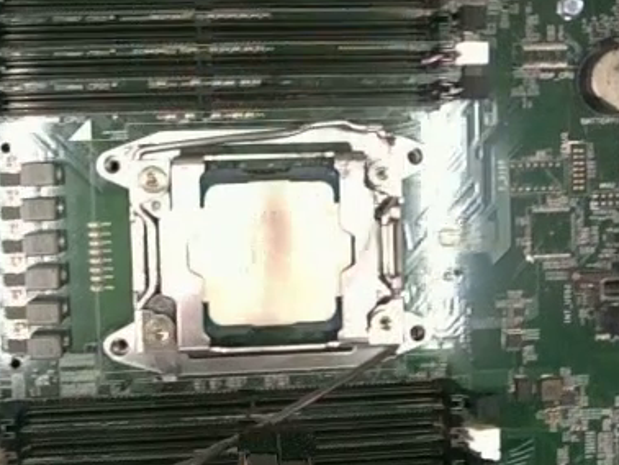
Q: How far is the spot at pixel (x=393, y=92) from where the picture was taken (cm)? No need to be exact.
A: 21 centimeters
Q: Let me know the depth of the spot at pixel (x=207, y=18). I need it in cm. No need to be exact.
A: 20 centimeters
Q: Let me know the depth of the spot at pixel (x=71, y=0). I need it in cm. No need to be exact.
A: 19 centimeters
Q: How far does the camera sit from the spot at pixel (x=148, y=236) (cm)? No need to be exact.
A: 19 centimeters
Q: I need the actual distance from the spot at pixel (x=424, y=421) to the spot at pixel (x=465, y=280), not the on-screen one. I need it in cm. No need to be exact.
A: 5 centimeters
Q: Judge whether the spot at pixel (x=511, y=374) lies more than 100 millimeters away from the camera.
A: yes
